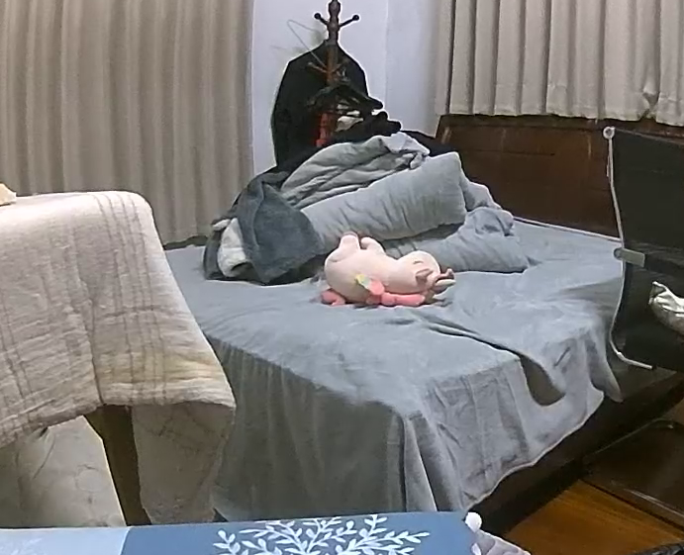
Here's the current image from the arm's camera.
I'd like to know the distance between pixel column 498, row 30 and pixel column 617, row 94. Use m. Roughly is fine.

0.8 meters.

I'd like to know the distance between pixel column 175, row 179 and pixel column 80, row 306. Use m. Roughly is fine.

2.3 meters.

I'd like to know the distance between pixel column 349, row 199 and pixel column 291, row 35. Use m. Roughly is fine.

1.8 meters.

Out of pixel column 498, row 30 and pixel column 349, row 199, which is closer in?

Pixel column 349, row 199.

